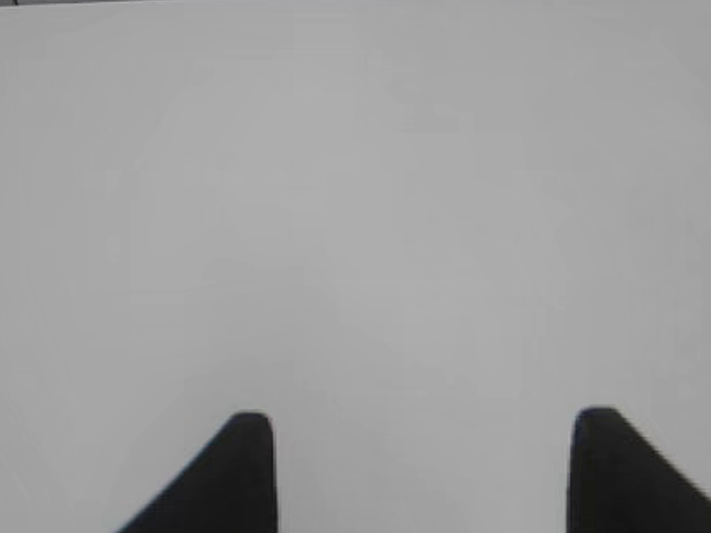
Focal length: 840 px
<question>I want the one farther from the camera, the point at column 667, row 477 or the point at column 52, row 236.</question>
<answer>That's the point at column 52, row 236.</answer>
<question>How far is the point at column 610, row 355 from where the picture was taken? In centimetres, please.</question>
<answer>About 44.5 cm from the camera.</answer>
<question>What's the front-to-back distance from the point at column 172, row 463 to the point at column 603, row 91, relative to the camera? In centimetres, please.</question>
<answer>The gap is 18.6 cm.</answer>
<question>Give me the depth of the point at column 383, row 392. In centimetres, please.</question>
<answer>Somewhere near 43.8 cm.</answer>
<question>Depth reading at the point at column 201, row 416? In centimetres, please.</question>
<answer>Around 43.5 cm.</answer>
